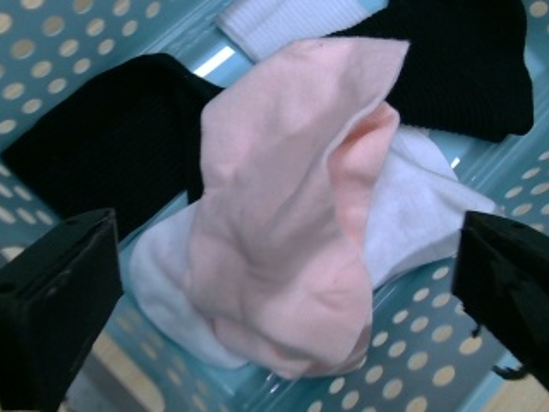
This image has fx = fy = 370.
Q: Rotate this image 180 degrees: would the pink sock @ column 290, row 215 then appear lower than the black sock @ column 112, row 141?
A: no
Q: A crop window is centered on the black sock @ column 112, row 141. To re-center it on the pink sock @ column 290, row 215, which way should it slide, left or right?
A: right
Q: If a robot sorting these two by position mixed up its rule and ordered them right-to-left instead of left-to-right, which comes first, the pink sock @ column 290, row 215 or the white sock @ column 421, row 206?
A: the white sock
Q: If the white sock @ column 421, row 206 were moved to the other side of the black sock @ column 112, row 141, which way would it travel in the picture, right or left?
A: left
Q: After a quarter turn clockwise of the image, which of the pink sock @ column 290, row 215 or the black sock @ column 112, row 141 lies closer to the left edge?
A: the pink sock
